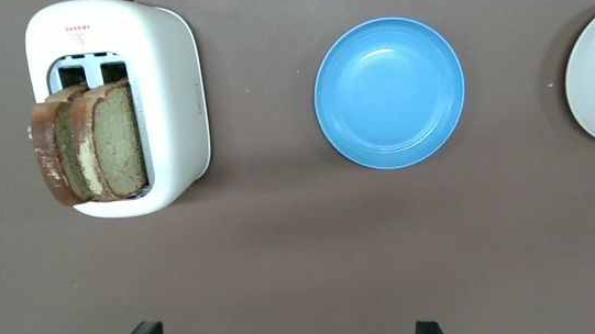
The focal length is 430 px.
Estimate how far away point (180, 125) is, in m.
0.467
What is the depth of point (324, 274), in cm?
65.5
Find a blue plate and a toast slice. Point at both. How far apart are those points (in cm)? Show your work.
Blue plate: pixel (388, 88), depth ≈ 57.7 cm
Toast slice: pixel (106, 131), depth ≈ 39.0 cm
Offset in the image plane ≈ 30.0 cm
Depth offset = 57.7 − 39.0 = 18.7 cm
Total distance = √(offset in the image plane² + depth offset²) = √(30.0² + 18.7²) = 35.4 cm
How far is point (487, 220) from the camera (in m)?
0.636
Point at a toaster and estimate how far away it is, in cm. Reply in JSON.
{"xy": [96, 41], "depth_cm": 40.6}
